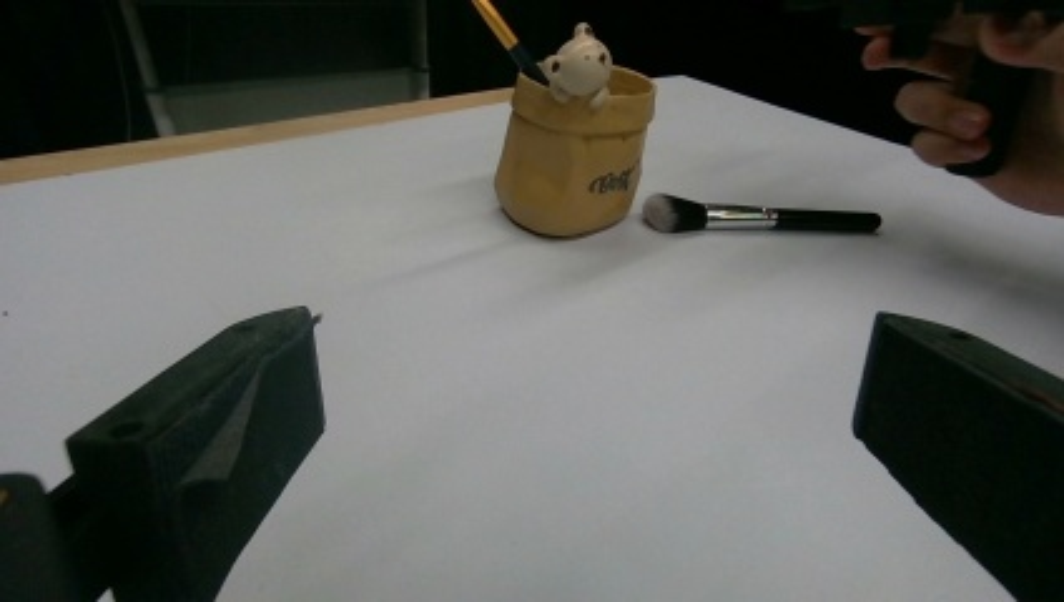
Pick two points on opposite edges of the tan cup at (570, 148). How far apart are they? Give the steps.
Real size ≈ 7.4 cm
Edge pixels: (508, 136), (641, 163)
Size in pixels = √((641 − 508)² + (163 − 136)²) = 136 px
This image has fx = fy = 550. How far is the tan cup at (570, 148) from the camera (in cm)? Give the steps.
Distance from the camera = focal length × real size ÷ size in pixels = 550 × 7.4 ÷ 136 = 29.9 cm
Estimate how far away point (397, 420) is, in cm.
19.0
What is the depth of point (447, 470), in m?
0.176
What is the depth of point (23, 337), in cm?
20.5
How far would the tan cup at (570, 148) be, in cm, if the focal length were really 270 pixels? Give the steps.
Distance from the camera = focal length × real size ÷ size in pixels = 270 × 7.4 ÷ 136 = 14.7 cm
